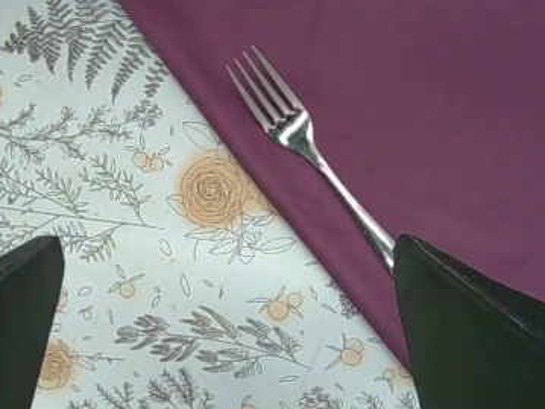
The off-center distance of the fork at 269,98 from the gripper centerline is 0.023 meters to the right.
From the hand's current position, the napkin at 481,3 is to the right.
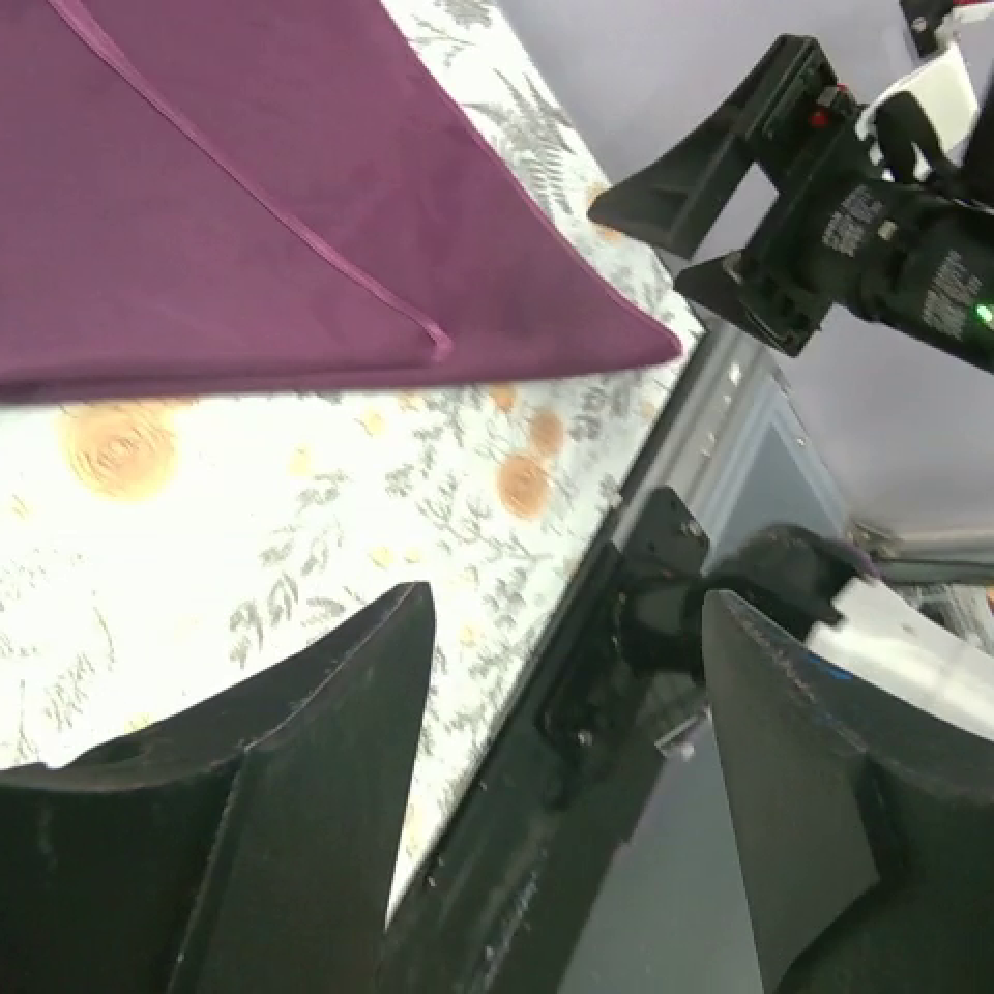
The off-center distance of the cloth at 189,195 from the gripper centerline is 0.170 meters to the left.
